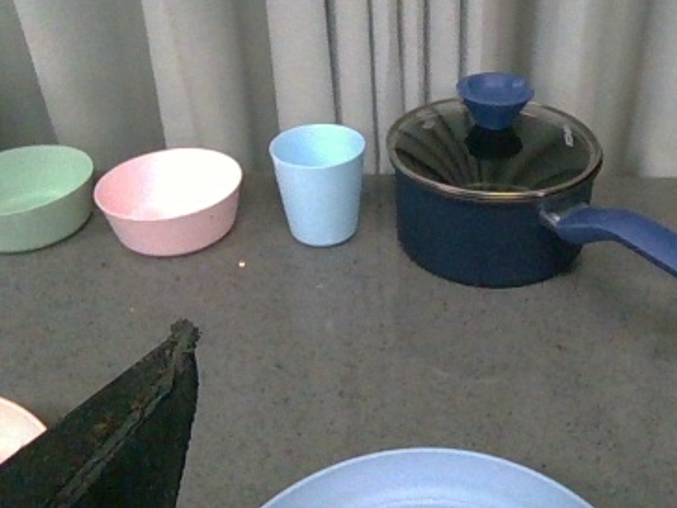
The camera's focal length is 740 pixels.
Question: Which is farther out, the spot at (485, 254) or the spot at (49, 167)? Answer in a sentence.
Answer: Seen from the camera, of the spot at (485, 254) and the spot at (49, 167) the further one is the spot at (49, 167).

Question: How far from the spot at (485, 254) is the spot at (49, 167)? Answer in a sentence.
Answer: The estimated distance from the spot at (485, 254) to the spot at (49, 167) is 41.2 centimetres.

Question: depth check: the spot at (533, 71) vs the spot at (169, 321), which is farther
Answer in a sentence.
Answer: Comparing the spot at (533, 71) with the spot at (169, 321), the object at greater depth is the spot at (533, 71).

Question: How far is the spot at (533, 71) from the spot at (71, 36)? Answer in a sentence.
Answer: distance from the spot at (533, 71) to the spot at (71, 36) is roughly 41.9 centimetres

Question: What's the z-distance of the spot at (71, 36) from the camera? Answer in a sentence.
Answer: The camera's distance to the spot at (71, 36) comes out to 67.2 centimetres.

Question: What is the depth value of the spot at (546, 34)? Answer in a sentence.
Answer: Measured from the camera, the spot at (546, 34) is 63.8 centimetres away.

Question: Tell me how far into the scene the spot at (158, 88) sits, measured from the camera. Answer in a sentence.
Answer: Measured from the camera, the spot at (158, 88) is 68.8 centimetres away.

